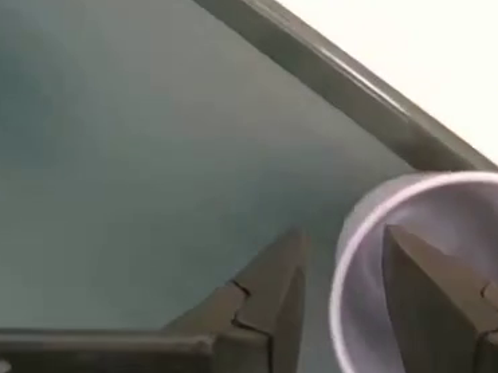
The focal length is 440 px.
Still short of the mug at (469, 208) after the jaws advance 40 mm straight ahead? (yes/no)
yes
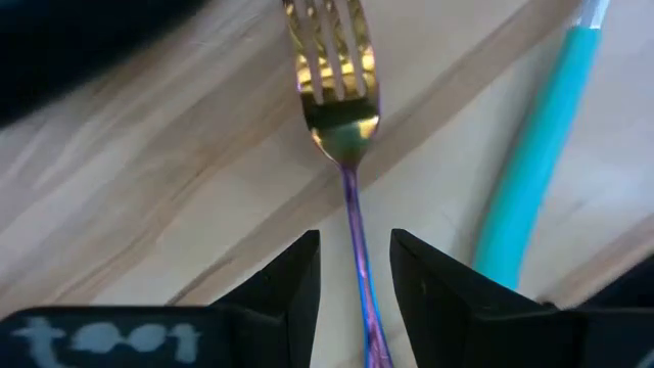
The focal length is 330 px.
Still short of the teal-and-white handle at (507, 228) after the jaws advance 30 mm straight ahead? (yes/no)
yes
